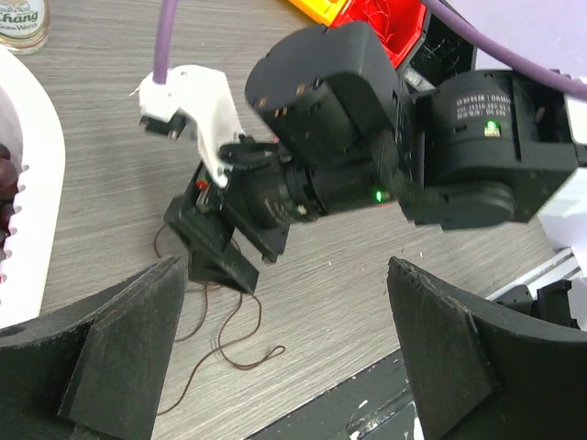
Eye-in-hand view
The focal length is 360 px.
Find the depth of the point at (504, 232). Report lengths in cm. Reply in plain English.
Roughly 62.9cm from the viewpoint.
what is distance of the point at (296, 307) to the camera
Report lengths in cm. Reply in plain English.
The camera is 39.8cm from the point at (296, 307).
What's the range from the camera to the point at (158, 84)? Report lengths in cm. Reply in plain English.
It's 21.8cm away.
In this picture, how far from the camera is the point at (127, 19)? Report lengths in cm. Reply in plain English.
40.6cm from the camera.
